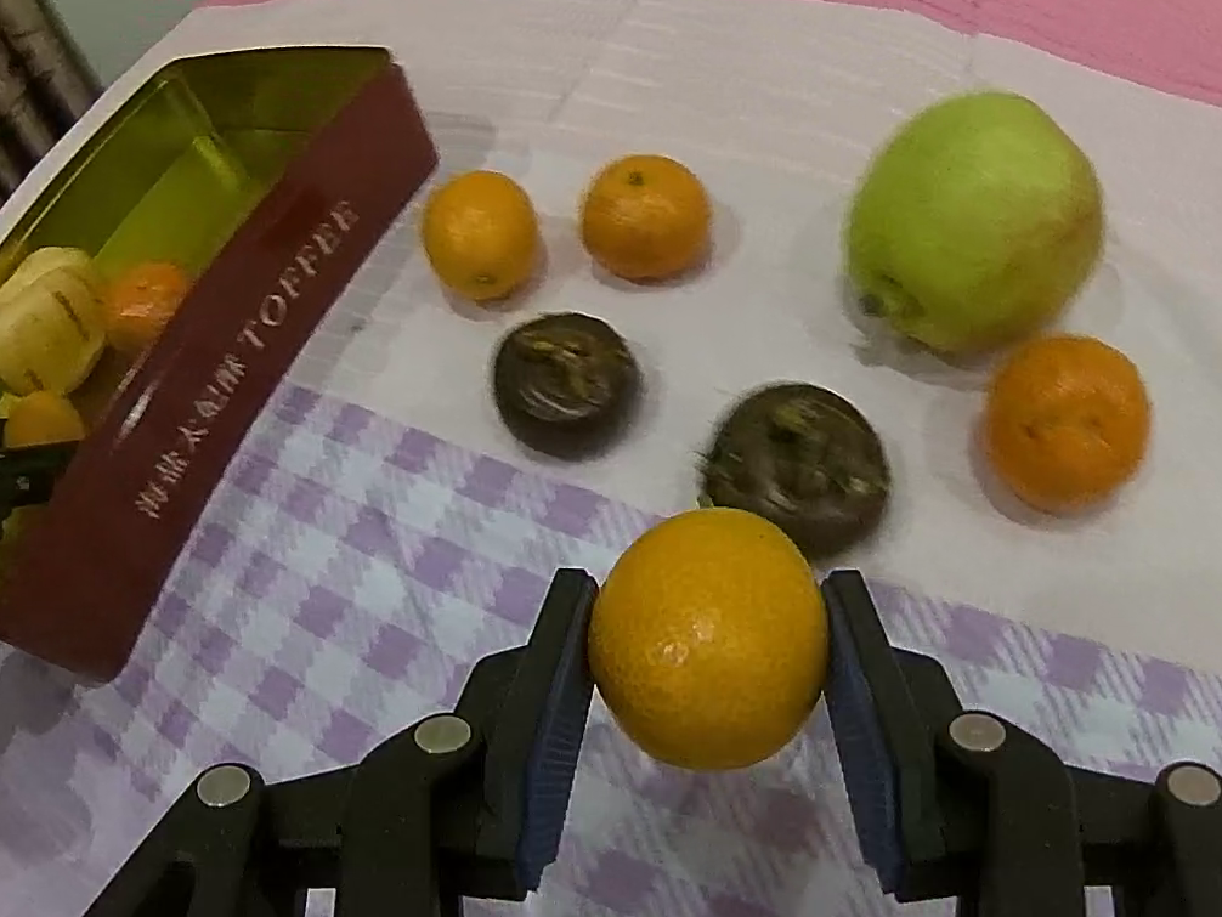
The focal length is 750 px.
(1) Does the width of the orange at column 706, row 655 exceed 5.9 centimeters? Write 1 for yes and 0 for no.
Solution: 0
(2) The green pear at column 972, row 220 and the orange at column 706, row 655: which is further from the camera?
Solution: the green pear
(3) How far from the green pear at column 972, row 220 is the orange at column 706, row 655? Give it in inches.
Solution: approximately 4.4 inches
